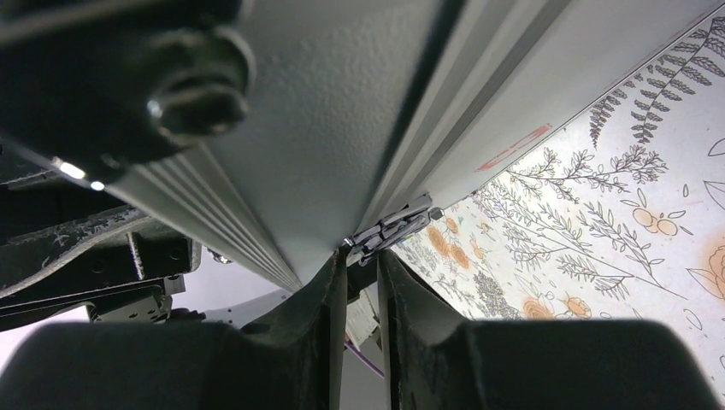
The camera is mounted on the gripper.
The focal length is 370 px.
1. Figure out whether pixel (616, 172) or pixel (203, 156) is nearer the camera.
pixel (203, 156)
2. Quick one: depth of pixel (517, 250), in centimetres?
28.5 centimetres
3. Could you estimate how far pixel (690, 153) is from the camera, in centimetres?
14.4 centimetres
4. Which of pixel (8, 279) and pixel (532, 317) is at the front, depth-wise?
pixel (8, 279)
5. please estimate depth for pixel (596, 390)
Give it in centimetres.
3.0 centimetres
